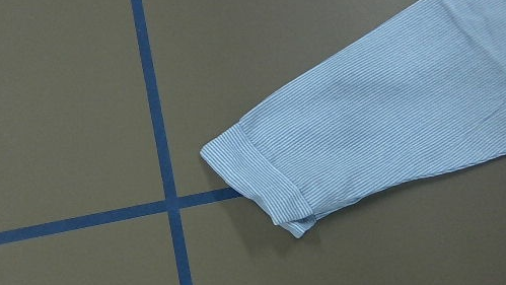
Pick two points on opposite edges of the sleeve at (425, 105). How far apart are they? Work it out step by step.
Real span ≈ 15.5 cm
Endpoints: (382, 24), (459, 168)
Span in the image = sqrt((459 - 382)^2 + (168 - 24)^2) = 163 px
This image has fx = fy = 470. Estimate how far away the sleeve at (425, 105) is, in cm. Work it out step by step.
Depth = focal length * real span / span in the image = 470 * 15.5 / 163 = 44.7 cm
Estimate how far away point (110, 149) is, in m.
0.40
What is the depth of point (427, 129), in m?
0.44
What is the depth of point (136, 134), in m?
0.41
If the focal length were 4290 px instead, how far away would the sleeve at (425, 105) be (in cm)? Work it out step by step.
Depth = focal length * real span / span in the image = 4290 * 15.5 / 163 = 407.9 cm
